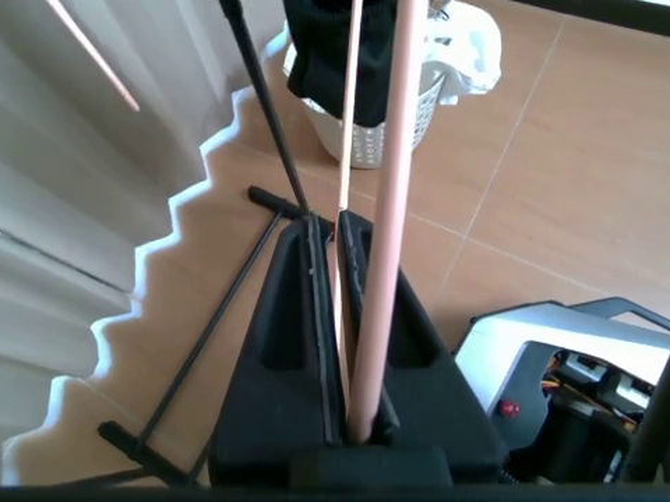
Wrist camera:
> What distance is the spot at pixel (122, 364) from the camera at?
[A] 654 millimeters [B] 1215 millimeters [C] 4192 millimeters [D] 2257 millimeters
B
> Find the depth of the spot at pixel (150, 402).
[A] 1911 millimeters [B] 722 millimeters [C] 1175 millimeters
C
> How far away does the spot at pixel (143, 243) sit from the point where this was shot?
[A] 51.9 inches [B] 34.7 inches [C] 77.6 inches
A
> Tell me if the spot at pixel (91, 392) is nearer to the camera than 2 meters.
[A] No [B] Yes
B
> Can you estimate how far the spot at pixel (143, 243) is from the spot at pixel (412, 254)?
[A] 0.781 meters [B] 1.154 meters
A
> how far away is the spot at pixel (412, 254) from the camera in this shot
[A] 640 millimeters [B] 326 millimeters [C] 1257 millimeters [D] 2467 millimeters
C
